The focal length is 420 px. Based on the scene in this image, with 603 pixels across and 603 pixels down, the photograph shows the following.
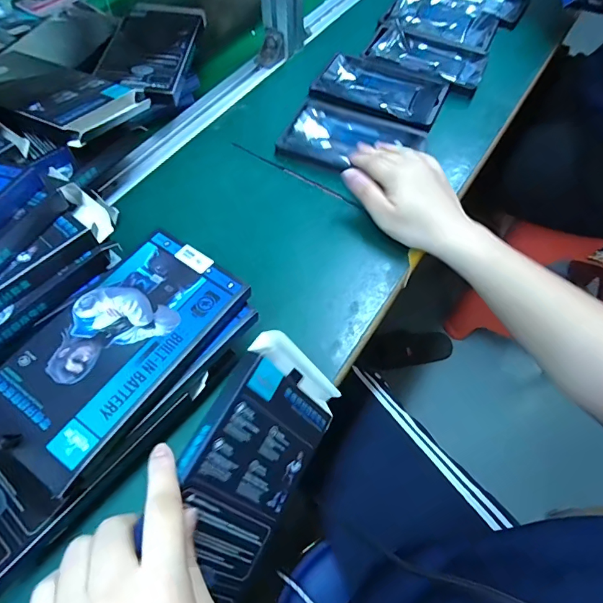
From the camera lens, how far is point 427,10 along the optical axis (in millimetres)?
628

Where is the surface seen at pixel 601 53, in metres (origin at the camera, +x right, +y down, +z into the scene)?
(0.522, -0.431, 0.726)

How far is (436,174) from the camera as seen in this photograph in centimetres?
42.2

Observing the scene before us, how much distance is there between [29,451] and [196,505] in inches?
4.26

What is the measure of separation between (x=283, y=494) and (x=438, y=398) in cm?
58.5

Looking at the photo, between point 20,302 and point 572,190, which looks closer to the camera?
point 20,302

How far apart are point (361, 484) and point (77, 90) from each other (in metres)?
0.503

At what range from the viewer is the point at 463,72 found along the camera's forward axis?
573 mm

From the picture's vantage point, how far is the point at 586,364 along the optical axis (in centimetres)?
36.1

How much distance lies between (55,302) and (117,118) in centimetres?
20.0

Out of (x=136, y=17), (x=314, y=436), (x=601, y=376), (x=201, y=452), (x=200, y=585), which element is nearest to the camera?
(x=200, y=585)

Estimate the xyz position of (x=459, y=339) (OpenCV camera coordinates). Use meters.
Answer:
(0.424, 0.102, 1.127)

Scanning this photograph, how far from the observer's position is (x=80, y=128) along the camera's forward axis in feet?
1.242

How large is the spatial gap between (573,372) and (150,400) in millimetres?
351

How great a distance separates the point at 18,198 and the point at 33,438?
0.553 feet

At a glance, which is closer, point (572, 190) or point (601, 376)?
point (601, 376)

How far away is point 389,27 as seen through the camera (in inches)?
23.48

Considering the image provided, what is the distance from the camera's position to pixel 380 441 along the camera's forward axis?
1.606 ft

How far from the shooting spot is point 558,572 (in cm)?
23.1

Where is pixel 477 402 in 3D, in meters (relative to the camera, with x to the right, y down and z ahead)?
(0.328, 0.189, 0.782)

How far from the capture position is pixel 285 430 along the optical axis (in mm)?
298

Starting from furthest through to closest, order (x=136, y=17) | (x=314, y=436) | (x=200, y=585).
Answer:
(x=136, y=17)
(x=314, y=436)
(x=200, y=585)

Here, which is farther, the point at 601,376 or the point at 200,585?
the point at 601,376
